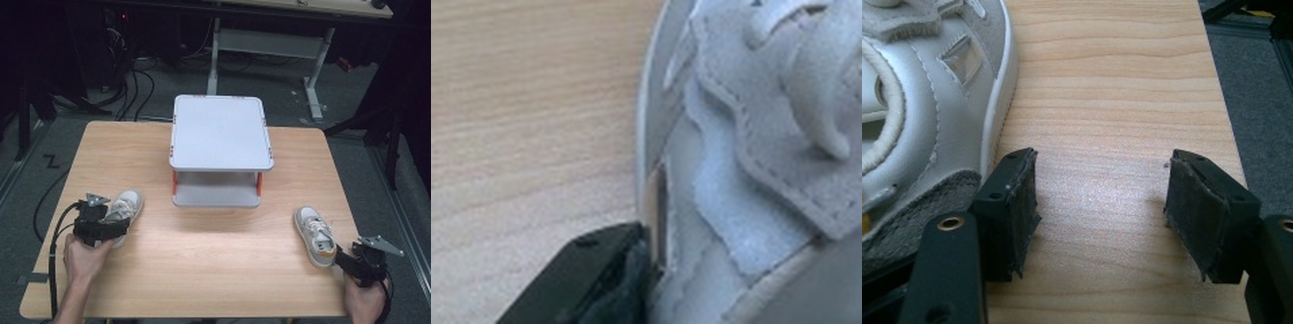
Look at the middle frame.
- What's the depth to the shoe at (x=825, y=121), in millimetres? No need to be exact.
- About 71 mm.
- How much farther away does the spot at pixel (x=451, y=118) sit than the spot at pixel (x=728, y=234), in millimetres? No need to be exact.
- About 97 mm.
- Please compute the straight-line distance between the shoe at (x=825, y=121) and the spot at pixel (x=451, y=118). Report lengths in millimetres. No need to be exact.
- About 120 mm.
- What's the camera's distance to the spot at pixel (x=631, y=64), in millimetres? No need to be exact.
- About 175 mm.
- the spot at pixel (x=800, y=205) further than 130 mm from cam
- No.
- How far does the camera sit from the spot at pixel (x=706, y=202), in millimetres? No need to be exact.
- About 81 mm.
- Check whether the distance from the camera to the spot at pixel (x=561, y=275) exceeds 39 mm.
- Yes.
